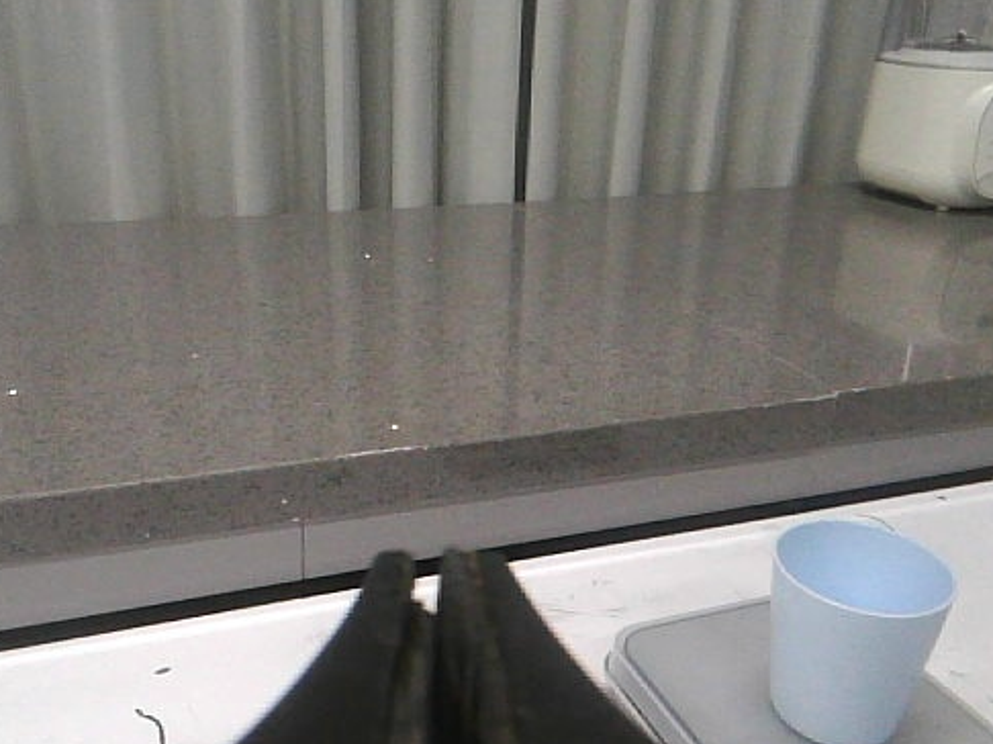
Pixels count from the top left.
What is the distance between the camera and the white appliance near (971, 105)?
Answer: 45.4 inches
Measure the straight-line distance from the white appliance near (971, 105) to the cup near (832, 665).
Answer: 37.5 inches
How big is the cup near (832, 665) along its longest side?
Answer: 4.0 inches
